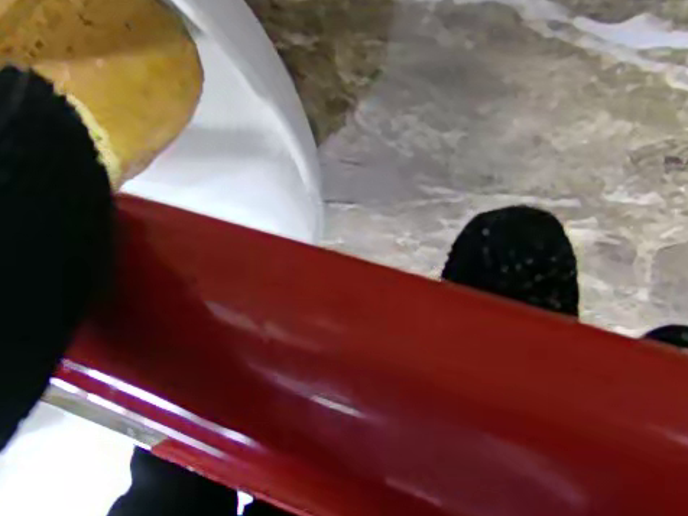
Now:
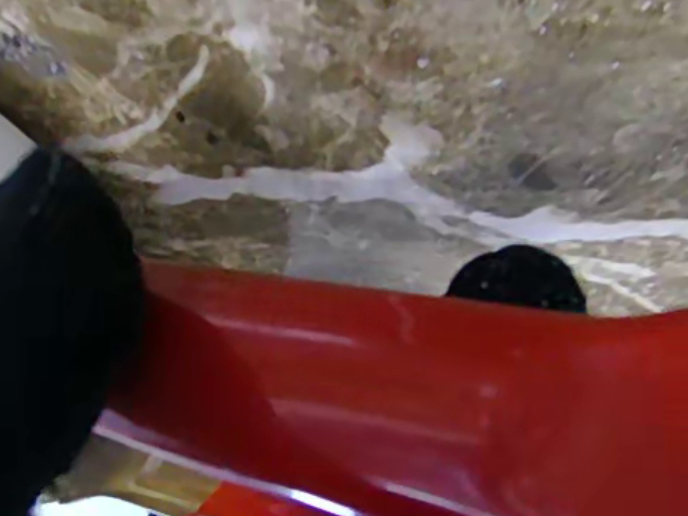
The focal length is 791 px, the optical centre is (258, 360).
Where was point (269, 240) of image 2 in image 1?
[383, 38]
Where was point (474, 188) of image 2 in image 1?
out of view
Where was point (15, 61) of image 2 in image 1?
out of view
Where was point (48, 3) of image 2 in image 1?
out of view
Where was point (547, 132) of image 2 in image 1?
out of view
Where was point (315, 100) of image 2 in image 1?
out of view
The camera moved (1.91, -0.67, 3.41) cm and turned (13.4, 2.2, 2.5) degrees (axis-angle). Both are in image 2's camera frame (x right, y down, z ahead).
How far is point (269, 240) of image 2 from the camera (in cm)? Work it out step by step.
Match in image 1: (383, 38)
Lens distortion: small
Without the rotation = (383, 38) rotated by (-13.4, -2.2, -2.5) degrees = (336, 235)
Parallax in x = 336 - 269 = 67 px
Pixels from centre = 336 - 258 = 78 px
Depth = (focal length · move right - pixels from centre · move ahead) / parallax = (791 · 1.91 - 78 · 3.41) / 67 = (1510.81 - 265.98) / 67 = 1244.83 / 67 = 18.6 cm
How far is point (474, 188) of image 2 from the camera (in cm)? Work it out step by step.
Match in image 1: out of view, so can't triangulate
Depth ≈ 15.8 cm
